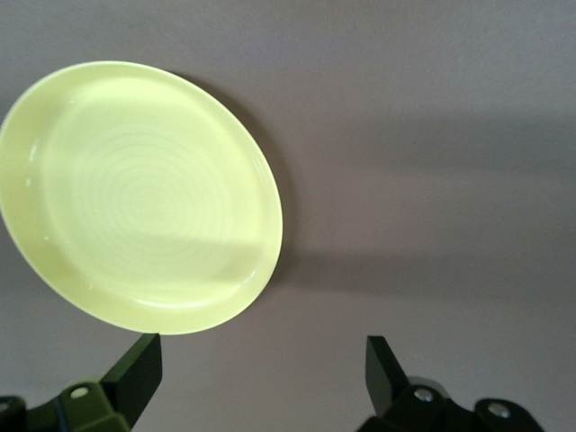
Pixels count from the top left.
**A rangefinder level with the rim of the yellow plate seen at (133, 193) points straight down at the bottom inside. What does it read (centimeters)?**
roughly 1.4 centimetres

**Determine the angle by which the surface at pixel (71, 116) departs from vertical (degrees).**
roughly 82°

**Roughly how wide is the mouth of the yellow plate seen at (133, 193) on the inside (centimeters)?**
roughly 17.3 centimetres

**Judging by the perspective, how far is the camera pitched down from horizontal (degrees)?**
roughly 67°

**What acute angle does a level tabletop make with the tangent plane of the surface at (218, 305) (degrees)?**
roughly 20°

